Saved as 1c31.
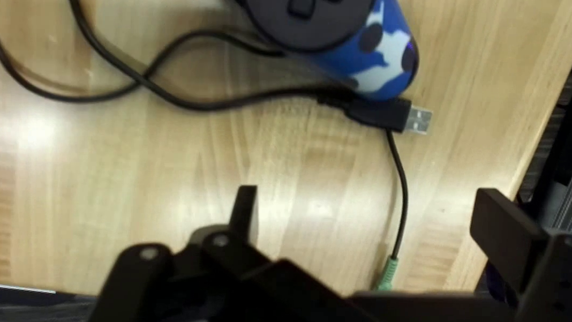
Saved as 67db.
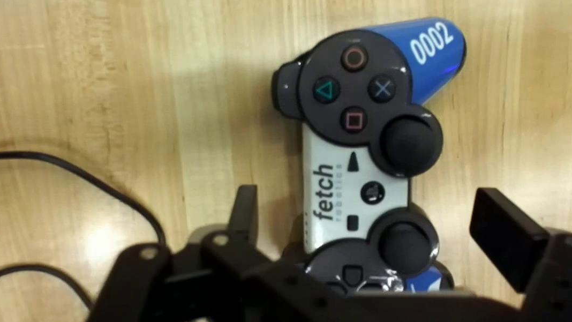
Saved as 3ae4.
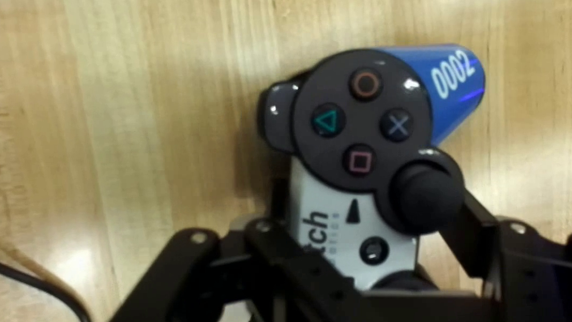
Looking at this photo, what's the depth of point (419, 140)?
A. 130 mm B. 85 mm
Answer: A
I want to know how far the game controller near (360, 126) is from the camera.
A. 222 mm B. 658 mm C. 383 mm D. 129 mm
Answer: D
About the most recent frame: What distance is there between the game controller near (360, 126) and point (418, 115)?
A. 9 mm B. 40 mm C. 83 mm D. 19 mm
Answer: D
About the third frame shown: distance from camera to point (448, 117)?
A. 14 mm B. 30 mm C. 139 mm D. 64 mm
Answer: C
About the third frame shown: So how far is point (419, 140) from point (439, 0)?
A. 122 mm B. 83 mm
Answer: B
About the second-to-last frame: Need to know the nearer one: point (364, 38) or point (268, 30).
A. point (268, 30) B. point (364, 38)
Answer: B
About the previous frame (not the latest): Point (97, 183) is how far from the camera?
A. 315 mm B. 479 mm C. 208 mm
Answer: C
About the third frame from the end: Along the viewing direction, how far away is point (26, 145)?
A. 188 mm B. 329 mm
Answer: A
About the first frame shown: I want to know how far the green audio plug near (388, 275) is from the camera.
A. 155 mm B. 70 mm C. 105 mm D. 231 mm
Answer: D
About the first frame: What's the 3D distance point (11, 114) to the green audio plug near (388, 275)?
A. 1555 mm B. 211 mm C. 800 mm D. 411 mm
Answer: B
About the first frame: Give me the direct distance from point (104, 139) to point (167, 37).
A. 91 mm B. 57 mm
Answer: B
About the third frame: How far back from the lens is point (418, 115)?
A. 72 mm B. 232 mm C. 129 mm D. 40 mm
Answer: C
